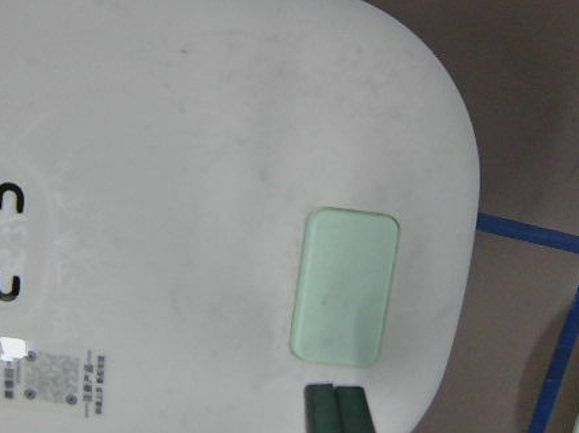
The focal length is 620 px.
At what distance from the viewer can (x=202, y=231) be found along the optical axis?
0.552 ft

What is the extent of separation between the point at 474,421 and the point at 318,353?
0.819 feet

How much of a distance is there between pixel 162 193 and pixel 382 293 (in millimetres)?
66

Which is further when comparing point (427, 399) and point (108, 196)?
point (427, 399)

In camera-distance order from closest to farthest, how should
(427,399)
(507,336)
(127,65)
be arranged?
(127,65), (427,399), (507,336)

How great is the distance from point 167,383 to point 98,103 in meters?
0.08

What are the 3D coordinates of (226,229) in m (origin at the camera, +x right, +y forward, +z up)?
(-0.017, 0.168, -0.004)

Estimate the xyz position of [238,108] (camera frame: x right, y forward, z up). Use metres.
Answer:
(-0.014, 0.161, 0.028)

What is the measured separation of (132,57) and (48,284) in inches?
2.64

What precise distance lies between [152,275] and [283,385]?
4.9 centimetres

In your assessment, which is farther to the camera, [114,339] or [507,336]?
[507,336]

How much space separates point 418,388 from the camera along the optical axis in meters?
0.18

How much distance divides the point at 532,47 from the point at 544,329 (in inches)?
6.51

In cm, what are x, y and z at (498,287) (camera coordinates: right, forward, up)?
(12.3, 36.4, -4.2)

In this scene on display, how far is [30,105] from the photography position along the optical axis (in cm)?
16.3

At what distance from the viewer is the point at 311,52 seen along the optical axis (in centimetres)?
16.0

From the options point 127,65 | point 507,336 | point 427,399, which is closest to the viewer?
point 127,65

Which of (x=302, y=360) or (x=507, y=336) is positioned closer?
(x=302, y=360)

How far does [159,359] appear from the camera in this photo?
17.7cm

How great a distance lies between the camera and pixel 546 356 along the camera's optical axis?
0.37 metres

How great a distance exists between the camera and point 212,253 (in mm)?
170

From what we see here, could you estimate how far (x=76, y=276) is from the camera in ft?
0.56

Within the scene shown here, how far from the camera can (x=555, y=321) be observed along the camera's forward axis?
0.37 m
